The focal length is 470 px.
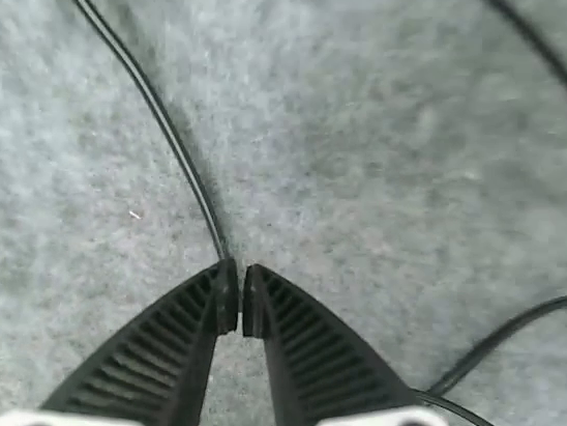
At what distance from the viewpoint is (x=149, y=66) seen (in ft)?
0.47

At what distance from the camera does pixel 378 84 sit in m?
0.15

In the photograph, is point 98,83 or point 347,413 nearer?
point 347,413

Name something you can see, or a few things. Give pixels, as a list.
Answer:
- black cable (148, 96)

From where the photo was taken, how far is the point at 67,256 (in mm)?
165

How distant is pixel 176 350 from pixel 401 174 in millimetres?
96

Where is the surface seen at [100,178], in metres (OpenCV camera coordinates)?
(-0.061, -0.011, 0.155)

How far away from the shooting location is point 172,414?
0.08 metres

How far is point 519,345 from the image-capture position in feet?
0.60

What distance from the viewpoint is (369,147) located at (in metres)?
0.15

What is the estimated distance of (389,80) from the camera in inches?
5.73

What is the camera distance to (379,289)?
173 millimetres

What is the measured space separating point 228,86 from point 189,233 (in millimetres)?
52

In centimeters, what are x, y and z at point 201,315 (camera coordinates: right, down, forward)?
(-1.9, 2.4, 10.8)

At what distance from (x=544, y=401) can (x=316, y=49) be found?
16.6 cm

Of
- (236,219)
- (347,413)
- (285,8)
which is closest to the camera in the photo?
(347,413)

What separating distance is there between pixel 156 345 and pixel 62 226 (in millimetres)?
87

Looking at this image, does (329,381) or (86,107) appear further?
(86,107)
